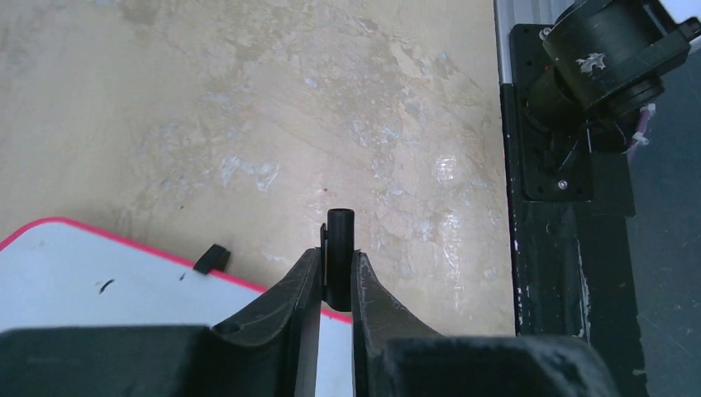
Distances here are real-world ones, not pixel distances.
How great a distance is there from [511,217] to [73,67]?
48.9 cm

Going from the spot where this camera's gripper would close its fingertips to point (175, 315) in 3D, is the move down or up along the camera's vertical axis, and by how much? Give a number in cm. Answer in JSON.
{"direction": "down", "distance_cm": 6.5}

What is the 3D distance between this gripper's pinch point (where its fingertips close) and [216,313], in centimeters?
18.4

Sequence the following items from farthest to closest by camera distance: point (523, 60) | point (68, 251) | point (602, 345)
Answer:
point (523, 60), point (602, 345), point (68, 251)

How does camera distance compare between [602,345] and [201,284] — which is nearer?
[201,284]

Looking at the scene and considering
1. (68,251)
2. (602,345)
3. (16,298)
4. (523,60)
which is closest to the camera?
(16,298)

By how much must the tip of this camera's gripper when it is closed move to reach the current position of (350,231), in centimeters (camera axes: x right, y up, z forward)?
(0.6, 1.2, -0.6)

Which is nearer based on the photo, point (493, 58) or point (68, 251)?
point (68, 251)

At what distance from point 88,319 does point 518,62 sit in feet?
1.523

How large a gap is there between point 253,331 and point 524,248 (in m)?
0.334

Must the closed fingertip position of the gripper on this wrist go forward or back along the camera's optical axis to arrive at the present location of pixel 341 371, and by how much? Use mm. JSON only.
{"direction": "forward", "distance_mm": 127}

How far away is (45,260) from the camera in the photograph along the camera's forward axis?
0.284 metres

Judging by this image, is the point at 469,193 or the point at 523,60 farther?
the point at 523,60

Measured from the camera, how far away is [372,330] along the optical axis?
0.072 meters

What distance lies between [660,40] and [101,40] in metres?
0.510

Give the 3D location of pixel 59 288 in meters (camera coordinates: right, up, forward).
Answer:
(-0.229, -0.067, 0.272)

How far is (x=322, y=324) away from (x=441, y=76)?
0.934 feet

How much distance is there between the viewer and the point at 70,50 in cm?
38.2

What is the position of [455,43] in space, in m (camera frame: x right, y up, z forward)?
(0.113, 0.179, 0.399)

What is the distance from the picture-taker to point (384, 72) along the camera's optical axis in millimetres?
388

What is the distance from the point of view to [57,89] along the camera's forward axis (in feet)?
1.222

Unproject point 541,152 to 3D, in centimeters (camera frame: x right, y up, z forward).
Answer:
(18.8, 5.0, 36.0)

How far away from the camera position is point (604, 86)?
0.819 ft

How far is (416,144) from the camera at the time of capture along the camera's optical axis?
14.62 inches

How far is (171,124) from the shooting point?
0.368 meters

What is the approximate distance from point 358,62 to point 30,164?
35.2 centimetres

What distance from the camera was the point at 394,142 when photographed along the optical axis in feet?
1.217
